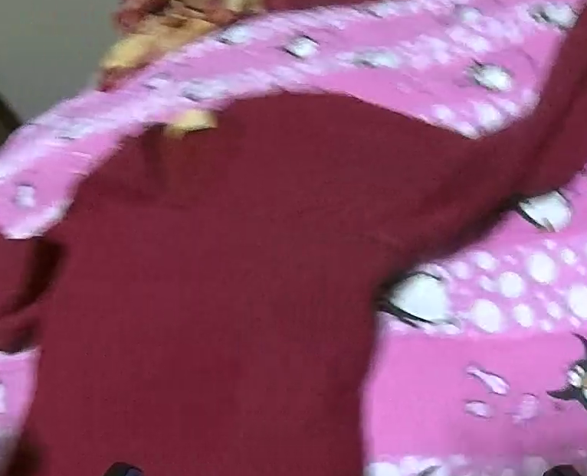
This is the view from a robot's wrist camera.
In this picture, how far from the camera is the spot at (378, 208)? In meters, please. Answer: That's 0.332 m.
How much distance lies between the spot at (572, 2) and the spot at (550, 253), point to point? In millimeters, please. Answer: About 300 mm, straight-line.
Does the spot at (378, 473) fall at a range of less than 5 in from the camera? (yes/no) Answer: No
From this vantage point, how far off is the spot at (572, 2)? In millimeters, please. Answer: Around 374 mm.
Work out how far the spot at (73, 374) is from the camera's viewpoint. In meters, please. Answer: It's roughly 0.377 m from the lens.
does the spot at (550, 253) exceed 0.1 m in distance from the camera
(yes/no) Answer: Yes
